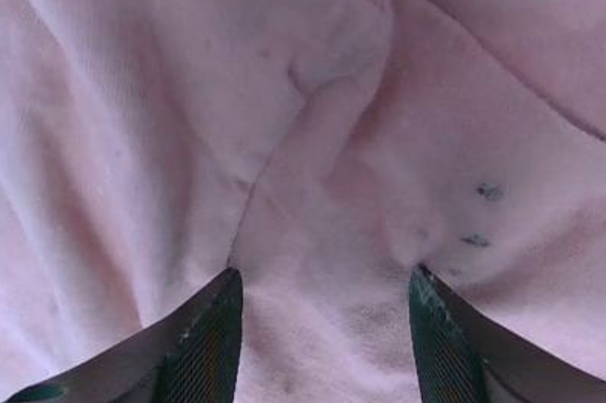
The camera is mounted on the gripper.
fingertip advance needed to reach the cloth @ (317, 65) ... 19 millimeters
